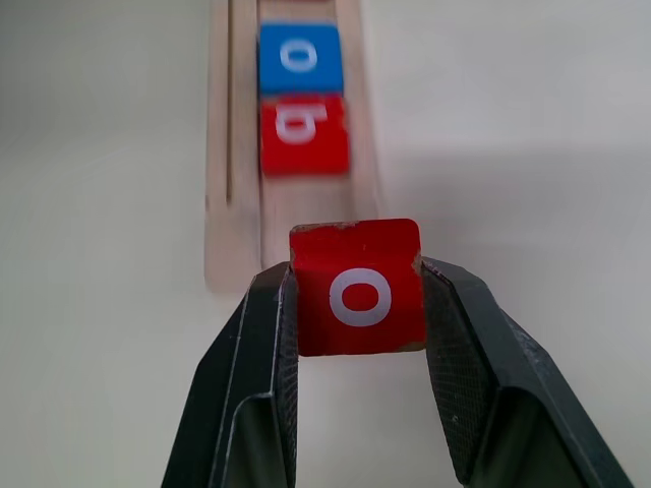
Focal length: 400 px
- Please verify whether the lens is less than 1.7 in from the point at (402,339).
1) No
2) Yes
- 1) No
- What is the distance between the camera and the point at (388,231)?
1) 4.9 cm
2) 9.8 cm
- 2) 9.8 cm
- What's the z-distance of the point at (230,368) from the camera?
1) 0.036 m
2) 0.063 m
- 2) 0.063 m
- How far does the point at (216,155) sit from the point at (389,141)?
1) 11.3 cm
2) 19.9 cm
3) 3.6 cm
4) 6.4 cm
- 4) 6.4 cm
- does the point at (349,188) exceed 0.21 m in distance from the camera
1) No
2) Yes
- 1) No
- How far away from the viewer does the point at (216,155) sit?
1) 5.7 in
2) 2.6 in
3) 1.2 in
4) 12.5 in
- 1) 5.7 in
